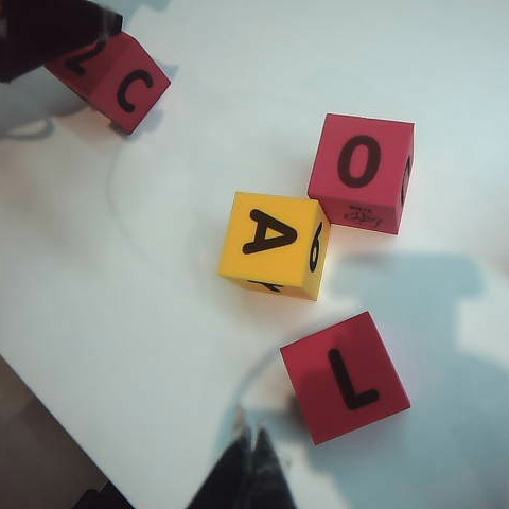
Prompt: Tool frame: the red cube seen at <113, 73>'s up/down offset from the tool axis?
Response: up by 1.4 centimetres

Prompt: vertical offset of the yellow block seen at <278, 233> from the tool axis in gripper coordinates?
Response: down by 4.9 centimetres

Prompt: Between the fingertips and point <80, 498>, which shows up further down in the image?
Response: point <80, 498>

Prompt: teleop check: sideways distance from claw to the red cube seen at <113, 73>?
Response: left by 12.1 centimetres

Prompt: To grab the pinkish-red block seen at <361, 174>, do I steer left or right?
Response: right

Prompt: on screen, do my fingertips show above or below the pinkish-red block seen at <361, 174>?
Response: below

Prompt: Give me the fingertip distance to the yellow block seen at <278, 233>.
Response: approx. 17.8 centimetres

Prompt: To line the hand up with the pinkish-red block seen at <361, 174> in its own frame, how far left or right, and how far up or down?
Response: right by 4.0 centimetres, down by 2.0 centimetres

